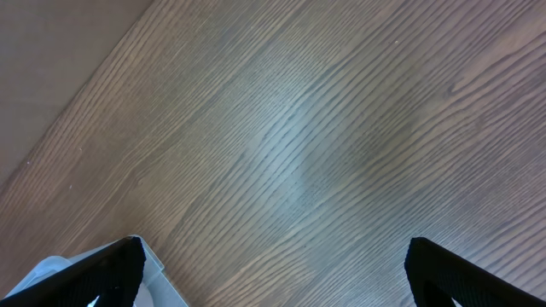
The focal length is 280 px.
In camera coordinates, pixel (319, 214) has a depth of 37.2 cm.
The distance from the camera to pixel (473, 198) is 33.3 cm.
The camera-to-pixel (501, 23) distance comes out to 31.6 cm.
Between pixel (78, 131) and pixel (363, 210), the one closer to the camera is pixel (363, 210).
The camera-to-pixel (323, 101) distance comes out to 36.2 cm.
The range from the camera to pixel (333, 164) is 36.5 cm.
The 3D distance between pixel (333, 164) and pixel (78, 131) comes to 40.4 cm.
